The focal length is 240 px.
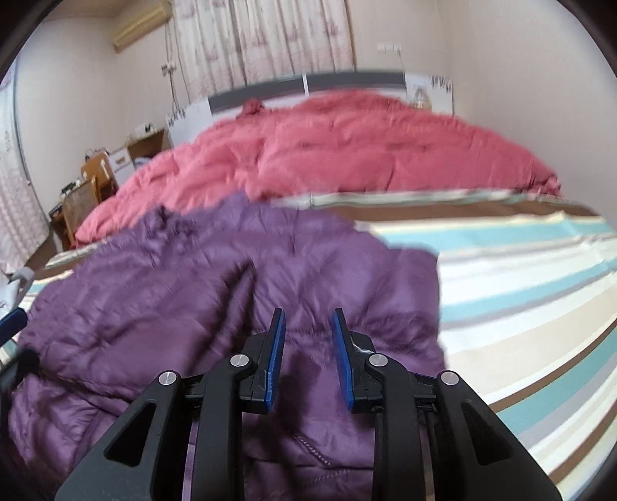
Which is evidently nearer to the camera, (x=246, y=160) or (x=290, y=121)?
(x=246, y=160)

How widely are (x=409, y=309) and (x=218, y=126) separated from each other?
63.70 inches

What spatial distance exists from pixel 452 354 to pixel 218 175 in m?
0.601

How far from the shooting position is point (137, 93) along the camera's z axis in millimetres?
1586

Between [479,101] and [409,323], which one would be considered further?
[479,101]

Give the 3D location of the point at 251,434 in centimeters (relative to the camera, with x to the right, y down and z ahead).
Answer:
(-2.9, 8.9, 9.1)

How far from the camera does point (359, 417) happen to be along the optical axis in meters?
0.095

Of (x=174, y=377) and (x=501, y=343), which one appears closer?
(x=174, y=377)

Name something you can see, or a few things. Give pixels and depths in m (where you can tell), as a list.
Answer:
- pink quilt [328, 153]: 0.505 m
- striped bed sheet [520, 269]

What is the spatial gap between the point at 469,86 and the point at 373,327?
2.286m

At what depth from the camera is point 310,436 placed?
0.091 metres

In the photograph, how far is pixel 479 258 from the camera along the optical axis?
7.76 inches

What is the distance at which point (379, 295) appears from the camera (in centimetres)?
14.3

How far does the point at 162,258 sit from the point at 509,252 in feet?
1.289

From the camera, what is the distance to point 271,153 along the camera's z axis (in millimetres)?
591

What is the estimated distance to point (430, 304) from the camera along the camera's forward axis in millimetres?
131

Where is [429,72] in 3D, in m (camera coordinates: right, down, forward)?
(1.113, -1.718, 1.468)

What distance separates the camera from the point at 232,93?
5.493ft
